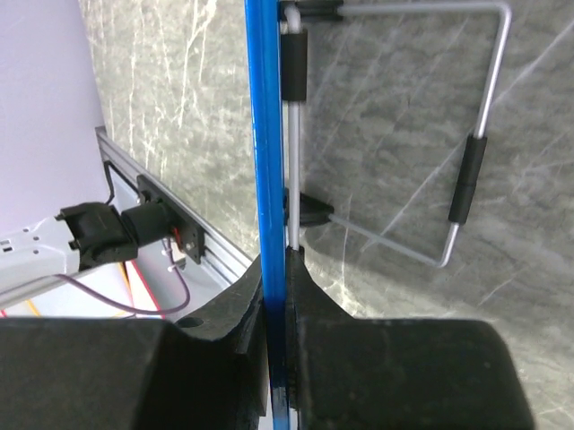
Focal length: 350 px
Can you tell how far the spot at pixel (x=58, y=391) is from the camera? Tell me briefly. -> The camera is 3.0 cm from the spot at pixel (x=58, y=391).
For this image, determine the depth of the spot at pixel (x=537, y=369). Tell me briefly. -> That's 21.2 cm.
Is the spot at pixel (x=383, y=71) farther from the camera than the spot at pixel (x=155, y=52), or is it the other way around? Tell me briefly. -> The spot at pixel (x=155, y=52) is more distant.
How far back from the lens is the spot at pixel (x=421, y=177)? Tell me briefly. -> The camera is 22.7 cm from the spot at pixel (x=421, y=177).
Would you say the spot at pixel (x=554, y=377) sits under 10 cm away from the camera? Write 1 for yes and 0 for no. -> 0
